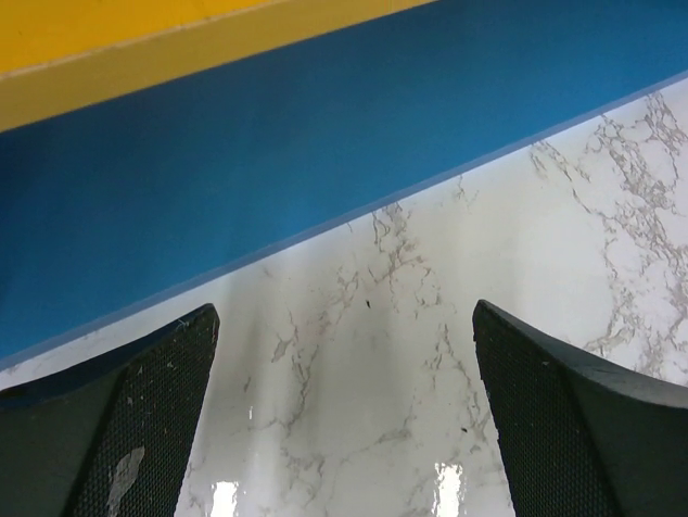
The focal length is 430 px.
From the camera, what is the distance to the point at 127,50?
8.2 cm

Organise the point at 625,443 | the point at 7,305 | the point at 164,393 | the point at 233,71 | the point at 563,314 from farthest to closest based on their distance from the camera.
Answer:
1. the point at 233,71
2. the point at 563,314
3. the point at 7,305
4. the point at 164,393
5. the point at 625,443

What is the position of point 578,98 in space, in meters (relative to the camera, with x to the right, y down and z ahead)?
(0.145, -0.099, 0.259)

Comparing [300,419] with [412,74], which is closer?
[300,419]

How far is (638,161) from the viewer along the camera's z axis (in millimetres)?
260

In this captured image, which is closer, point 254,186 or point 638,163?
point 254,186

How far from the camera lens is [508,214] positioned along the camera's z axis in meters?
0.239

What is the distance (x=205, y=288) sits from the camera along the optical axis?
0.209 meters

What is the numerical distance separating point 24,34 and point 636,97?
0.323 meters

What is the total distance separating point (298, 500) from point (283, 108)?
0.196m

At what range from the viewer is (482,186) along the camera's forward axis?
243 mm

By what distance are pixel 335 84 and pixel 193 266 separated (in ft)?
0.431

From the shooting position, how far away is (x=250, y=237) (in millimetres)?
209

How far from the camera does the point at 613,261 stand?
0.235m

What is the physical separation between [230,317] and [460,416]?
119 mm

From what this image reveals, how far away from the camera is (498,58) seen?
0.864 feet

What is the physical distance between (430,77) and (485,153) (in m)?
0.058

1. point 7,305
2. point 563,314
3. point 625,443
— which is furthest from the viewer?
point 563,314

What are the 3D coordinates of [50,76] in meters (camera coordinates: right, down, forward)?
(-0.055, -0.034, 0.080)

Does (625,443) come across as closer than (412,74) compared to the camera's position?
Yes

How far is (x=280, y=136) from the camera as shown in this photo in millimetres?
230

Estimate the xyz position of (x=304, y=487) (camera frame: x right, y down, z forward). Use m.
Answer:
(-0.017, 0.099, 0.183)

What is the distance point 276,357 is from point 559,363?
0.137m
